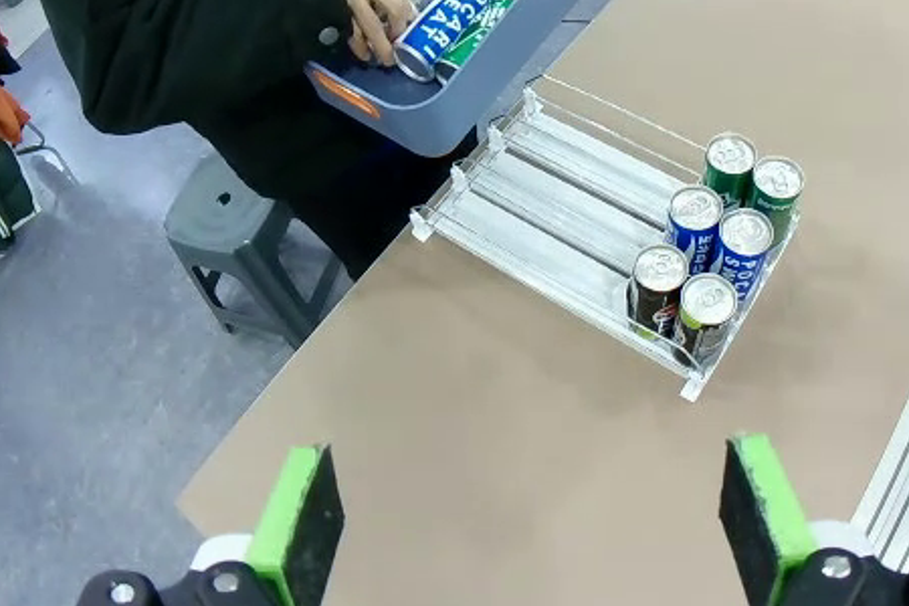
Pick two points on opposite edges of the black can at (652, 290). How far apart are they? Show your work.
Physical size ≈ 4.9 cm
Edges: (629, 284), (679, 297)
Size in the image = √((679 - 629)² + (297 - 284)²) = 52 px
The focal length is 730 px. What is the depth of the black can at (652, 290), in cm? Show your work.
Distance from the camera = focal length × physical size / size in the image = 730 × 4.9 / 52 = 68.8 cm
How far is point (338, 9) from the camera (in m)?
0.636
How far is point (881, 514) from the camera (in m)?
0.747
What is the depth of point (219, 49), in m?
0.627
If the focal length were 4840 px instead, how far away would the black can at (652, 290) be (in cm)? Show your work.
Distance from the camera = focal length × physical size / size in the image = 4840 × 4.9 / 52 = 456.1 cm
